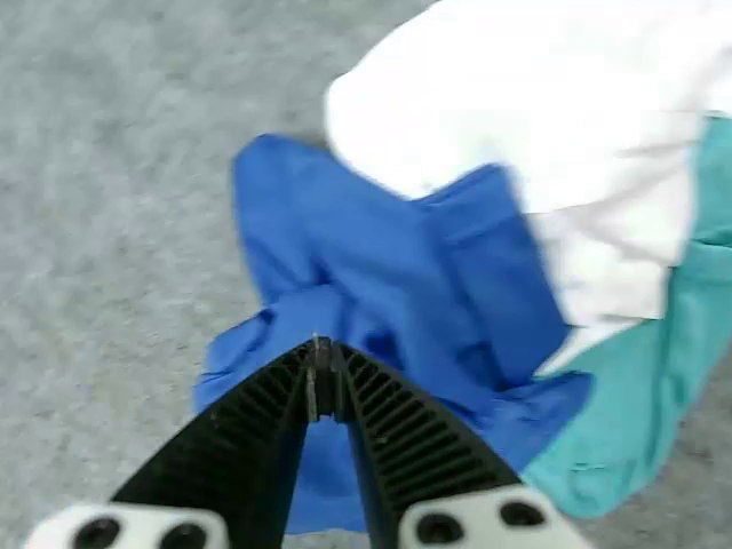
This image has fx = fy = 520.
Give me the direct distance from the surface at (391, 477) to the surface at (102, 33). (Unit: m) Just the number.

0.214

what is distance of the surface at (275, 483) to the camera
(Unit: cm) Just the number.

9.2

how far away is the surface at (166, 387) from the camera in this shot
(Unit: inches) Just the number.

9.7

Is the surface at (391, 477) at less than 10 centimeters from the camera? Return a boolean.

true

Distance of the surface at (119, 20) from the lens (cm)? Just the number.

21.5

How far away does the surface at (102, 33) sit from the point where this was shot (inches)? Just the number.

8.4

